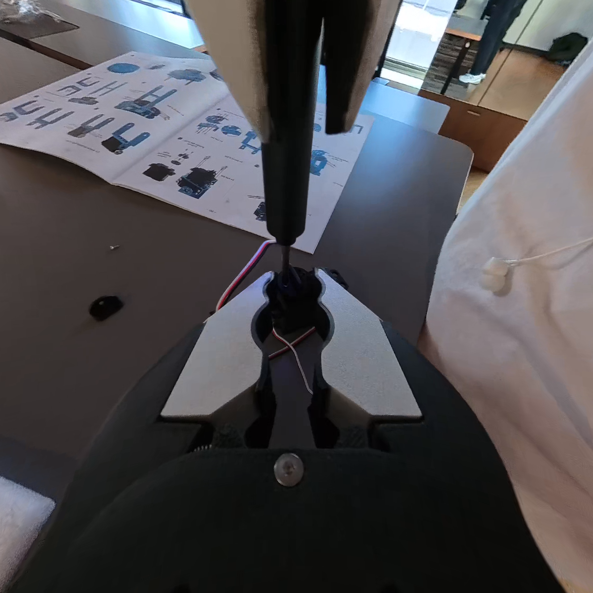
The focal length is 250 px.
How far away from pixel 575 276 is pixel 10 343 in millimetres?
331

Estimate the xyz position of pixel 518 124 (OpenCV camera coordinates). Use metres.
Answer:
(1.747, -1.349, 1.956)

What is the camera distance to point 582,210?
0.436ft

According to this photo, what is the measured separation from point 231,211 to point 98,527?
0.23 m

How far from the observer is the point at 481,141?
7.011ft

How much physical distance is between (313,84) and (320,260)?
0.504 feet

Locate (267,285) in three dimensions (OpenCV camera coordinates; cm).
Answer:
(-1.4, -0.5, 11.9)

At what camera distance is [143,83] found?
33.4 cm

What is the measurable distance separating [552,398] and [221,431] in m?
0.17

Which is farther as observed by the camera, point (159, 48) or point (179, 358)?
point (159, 48)

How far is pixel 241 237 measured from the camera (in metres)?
0.22

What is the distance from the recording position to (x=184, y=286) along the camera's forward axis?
0.19 m

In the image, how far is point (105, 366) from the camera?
156 millimetres

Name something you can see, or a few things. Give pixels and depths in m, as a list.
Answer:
- slim black cylindrical screwdriver (284, 179): 0.084 m
- tiny pale screw (114, 247): 0.203 m
- table (96, 321): 0.171 m

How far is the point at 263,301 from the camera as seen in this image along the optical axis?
0.350 feet

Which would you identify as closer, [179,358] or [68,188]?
[179,358]

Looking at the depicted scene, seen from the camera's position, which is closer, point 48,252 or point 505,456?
point 505,456

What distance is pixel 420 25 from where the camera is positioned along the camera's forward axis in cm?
228.1
